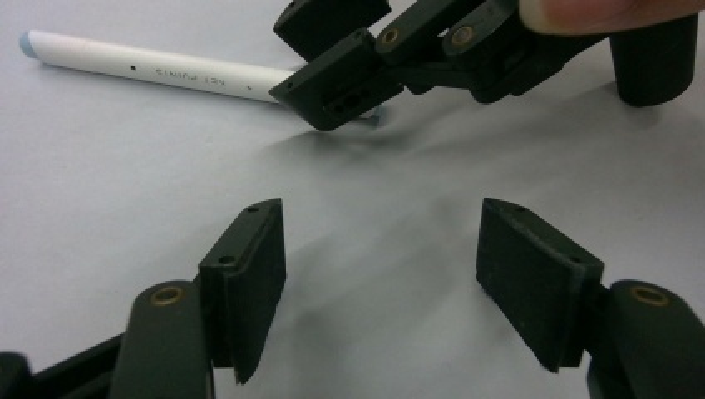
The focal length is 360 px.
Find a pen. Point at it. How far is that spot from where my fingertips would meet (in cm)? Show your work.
Where the fingertips would meet: at (383, 223), depth ~ 11.4 cm
Pen: at (158, 68), depth ~ 14.2 cm
Ahead = object depth - fingertip depth = 14.2 - 11.4 = 2.8 cm
Right of the fingertips ~ -8.6 cm
Down from the fingertips ~ -5.9 cm
Total distance = sqrt(ahead**2 + right**2 + down**2) = sqrt(2.8**2 + (-8.6)**2 + (-5.9)**2) = 10.8 cm
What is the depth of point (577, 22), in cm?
7.2
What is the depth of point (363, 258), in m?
0.119
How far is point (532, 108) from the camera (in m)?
0.150
